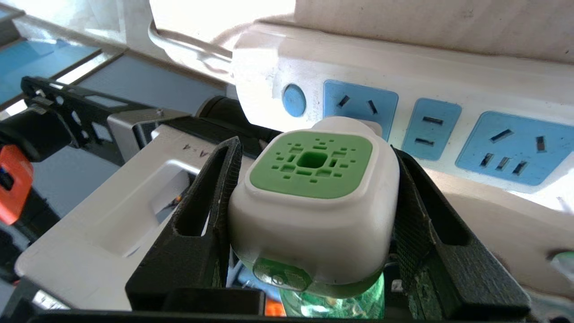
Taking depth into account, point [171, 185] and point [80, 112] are 10.1 inches apart.
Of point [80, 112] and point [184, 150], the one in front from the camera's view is point [184, 150].
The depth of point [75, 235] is 12.5 inches.
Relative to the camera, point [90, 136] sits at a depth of 21.4 inches.
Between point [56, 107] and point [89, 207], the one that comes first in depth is point [89, 207].
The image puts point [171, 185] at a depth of 16.0 inches.
